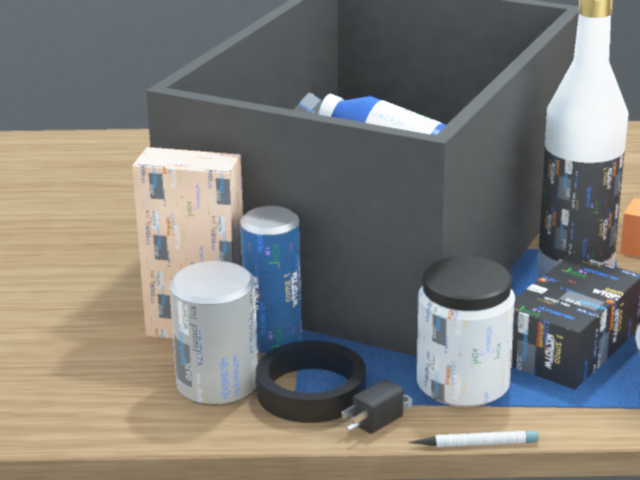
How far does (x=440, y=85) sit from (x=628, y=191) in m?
0.247

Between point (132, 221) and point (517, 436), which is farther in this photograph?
point (132, 221)

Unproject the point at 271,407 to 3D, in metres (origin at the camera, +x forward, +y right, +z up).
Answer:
(1.271, -0.042, -0.146)

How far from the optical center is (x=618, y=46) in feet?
15.079

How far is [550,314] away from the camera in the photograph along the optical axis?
1.301m

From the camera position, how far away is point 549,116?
1385mm

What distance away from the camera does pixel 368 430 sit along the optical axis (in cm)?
124.6

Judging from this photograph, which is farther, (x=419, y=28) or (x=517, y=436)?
(x=419, y=28)

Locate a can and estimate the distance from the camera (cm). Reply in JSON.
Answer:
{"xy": [214, 332], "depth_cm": 125.0}

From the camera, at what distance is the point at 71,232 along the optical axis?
5.233 feet

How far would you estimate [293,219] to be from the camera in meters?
1.312

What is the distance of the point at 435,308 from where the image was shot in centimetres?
124.5

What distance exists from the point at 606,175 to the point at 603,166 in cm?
1.1

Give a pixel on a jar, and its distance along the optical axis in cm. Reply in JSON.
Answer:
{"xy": [465, 331], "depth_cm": 123.7}

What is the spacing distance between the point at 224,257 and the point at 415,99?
439 mm

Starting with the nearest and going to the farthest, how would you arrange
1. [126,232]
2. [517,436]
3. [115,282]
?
[517,436] < [115,282] < [126,232]

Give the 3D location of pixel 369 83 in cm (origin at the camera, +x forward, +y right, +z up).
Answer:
(170.5, 5.8, 18.3)

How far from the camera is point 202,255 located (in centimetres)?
134.2

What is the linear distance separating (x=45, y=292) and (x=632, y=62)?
3.291 m
